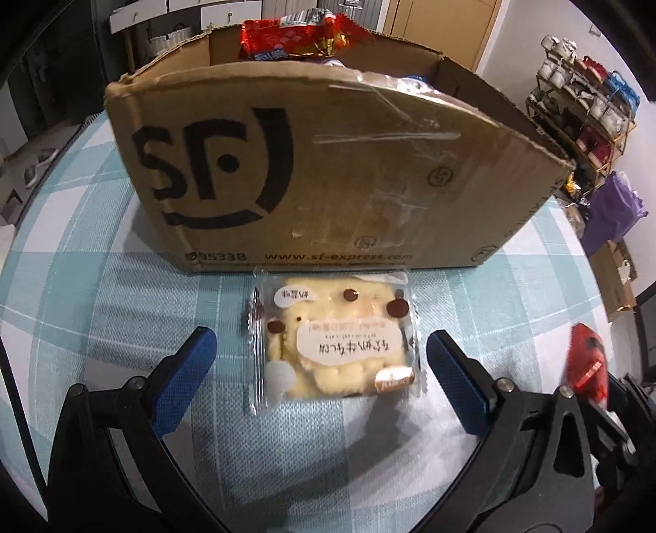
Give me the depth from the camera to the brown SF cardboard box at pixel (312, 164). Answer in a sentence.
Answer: Its depth is about 7.9 centimetres.
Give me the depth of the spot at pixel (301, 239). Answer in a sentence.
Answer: Its depth is about 11.7 centimetres.
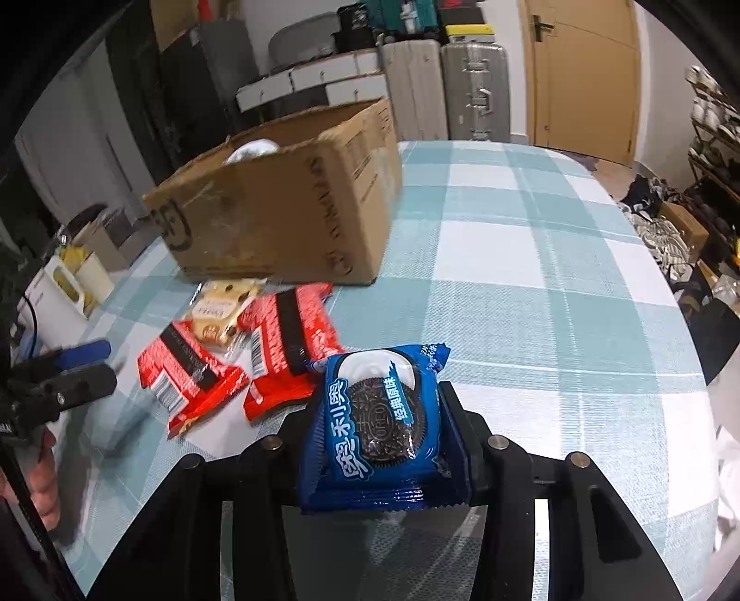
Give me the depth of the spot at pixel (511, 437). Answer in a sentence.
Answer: Its depth is about 11.2 centimetres.
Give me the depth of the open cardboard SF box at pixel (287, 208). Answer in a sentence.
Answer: Its depth is about 14.7 centimetres.
